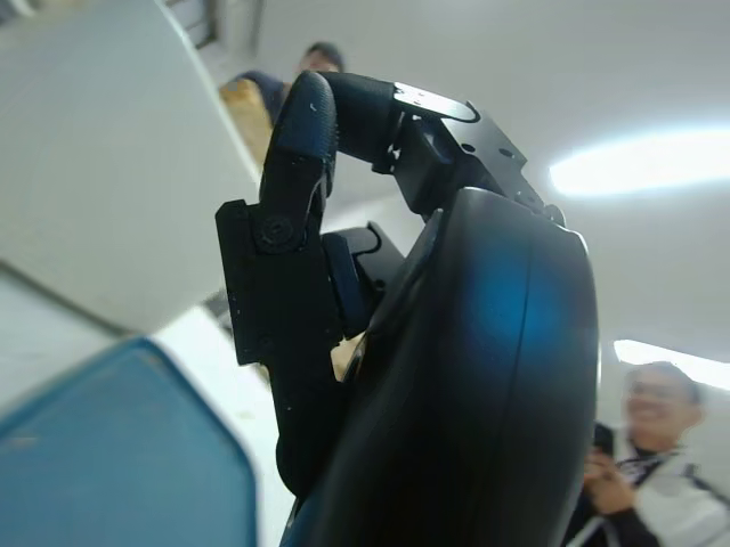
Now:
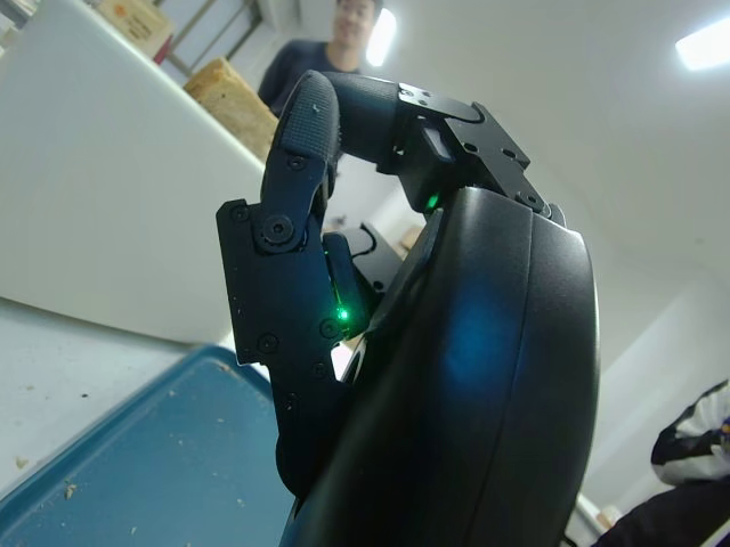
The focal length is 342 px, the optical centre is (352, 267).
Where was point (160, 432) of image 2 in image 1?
[90, 408]
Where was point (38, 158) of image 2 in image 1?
[54, 98]
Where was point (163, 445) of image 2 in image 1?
[95, 421]
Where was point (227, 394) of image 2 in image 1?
[151, 387]
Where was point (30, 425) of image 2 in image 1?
out of view
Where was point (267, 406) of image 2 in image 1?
[187, 406]
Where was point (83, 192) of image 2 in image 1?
[82, 143]
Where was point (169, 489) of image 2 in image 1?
[102, 465]
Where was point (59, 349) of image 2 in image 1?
out of view
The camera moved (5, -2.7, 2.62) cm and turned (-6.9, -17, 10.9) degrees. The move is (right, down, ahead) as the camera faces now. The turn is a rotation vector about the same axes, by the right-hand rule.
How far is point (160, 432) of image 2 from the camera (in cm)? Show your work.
In image 1: (90, 408)
Lens distortion: small
Without the rotation = (90, 408) rotated by (6.9, 17, -10.9) degrees = (252, 375)
Parallax in x = 252 - 160 = 92 px
Pixels from centre = 252 - 352 = -100 px
Depth = (focal length · move right - pixels from centre · move ahead) / parallax = (342 · 5 - (-100) · 2.62) / 92 = (1710 - (-262)) / 92 = 1972 / 92 = 21.4 cm
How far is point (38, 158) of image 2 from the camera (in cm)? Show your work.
In image 1: (54, 98)
Lens distortion: small
Without the rotation = (54, 98) rotated by (6.9, 17, -10.9) degrees = (165, 126)
Parallax in x = 165 - 38 = 127 px
Pixels from centre = 165 - 352 = -187 px
Depth = (focal length · move right - pixels from centre · move ahead) / parallax = (342 · 5 - (-187) · 2.62) / 127 = (1710 - (-489.94)) / 127 = 2199.94 / 127 = 17.3 cm
